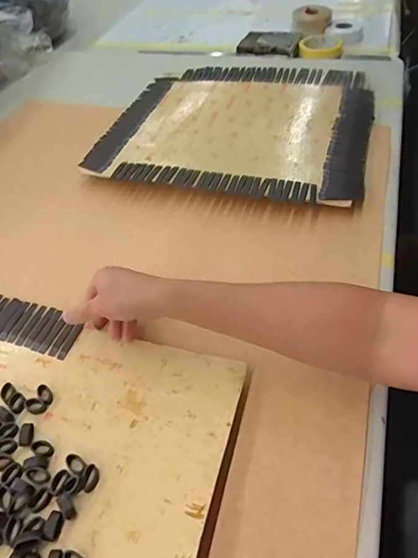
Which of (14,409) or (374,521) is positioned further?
(14,409)

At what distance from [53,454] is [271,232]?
15.01 inches

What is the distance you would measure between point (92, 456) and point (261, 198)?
414 millimetres

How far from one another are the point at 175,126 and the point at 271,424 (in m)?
0.57

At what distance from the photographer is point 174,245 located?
62.1 cm

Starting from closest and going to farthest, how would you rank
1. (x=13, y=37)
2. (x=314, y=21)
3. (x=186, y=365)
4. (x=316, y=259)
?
(x=186, y=365), (x=316, y=259), (x=13, y=37), (x=314, y=21)

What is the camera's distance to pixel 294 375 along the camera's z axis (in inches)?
19.26

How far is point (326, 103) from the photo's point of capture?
0.85 m

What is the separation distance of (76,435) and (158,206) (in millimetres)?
337

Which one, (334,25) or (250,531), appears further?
(334,25)

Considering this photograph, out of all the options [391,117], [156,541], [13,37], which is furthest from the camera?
[13,37]

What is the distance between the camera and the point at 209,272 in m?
0.61

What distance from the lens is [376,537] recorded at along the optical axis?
397 mm

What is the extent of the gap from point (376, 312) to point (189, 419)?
0.21 meters

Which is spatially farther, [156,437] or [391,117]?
[391,117]

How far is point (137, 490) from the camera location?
0.42 meters

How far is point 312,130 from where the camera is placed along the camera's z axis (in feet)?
2.56

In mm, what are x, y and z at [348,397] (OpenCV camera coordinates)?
(141, 118, 468)

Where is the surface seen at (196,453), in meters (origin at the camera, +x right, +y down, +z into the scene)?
(-0.012, 0.162, 0.436)

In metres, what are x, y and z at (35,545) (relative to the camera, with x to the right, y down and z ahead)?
(-0.147, 0.224, 0.396)

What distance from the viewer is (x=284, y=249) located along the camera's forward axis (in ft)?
2.00

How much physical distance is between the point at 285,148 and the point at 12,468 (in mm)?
597

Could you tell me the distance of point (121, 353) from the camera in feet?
1.71
